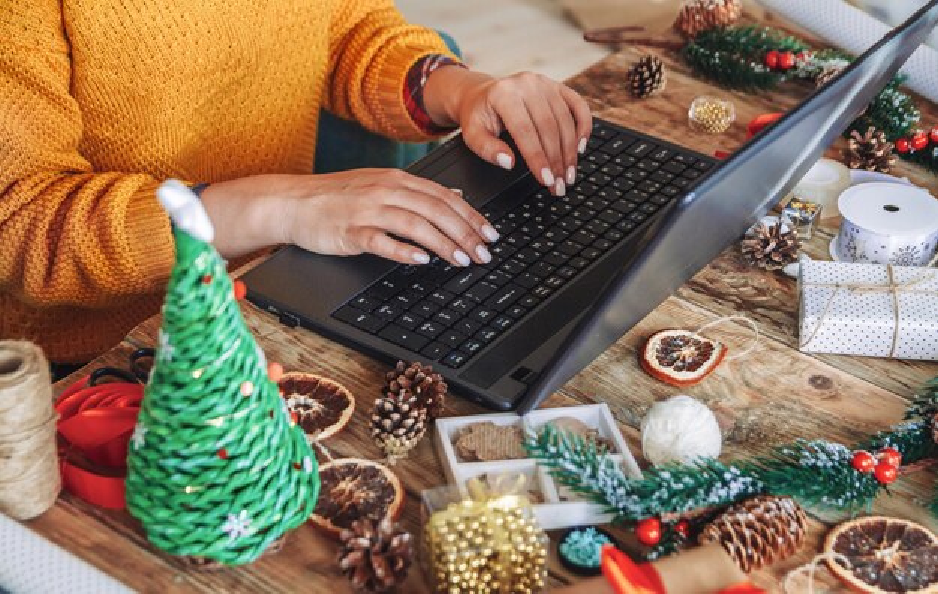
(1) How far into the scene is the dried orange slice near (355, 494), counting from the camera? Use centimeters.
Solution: 119.1 cm
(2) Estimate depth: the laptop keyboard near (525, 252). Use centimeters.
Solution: 141.8 cm
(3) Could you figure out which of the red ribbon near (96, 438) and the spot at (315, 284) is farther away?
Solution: the spot at (315, 284)
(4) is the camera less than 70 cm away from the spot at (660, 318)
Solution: no
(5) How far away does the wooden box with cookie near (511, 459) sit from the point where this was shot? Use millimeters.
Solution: 1204 mm
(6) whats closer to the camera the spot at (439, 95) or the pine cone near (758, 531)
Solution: the pine cone near (758, 531)
